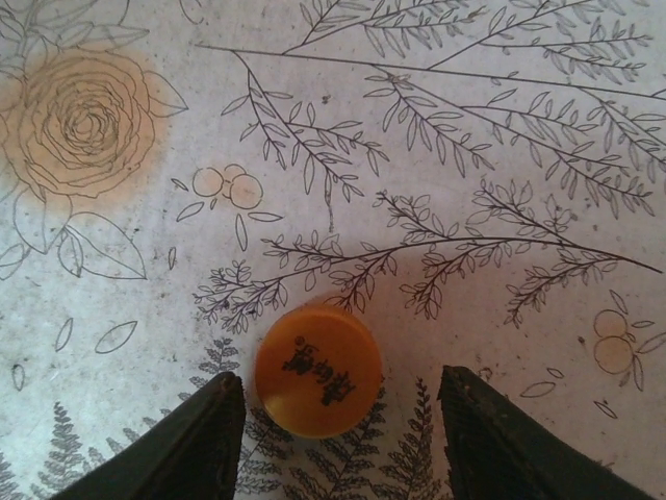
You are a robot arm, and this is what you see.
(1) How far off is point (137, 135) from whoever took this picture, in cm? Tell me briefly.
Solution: Somewhere near 10.8 centimetres.
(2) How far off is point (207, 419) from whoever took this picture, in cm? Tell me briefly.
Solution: Somewhere near 7.2 centimetres.
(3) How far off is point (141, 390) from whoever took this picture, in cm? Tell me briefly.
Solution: Somewhere near 10.2 centimetres.
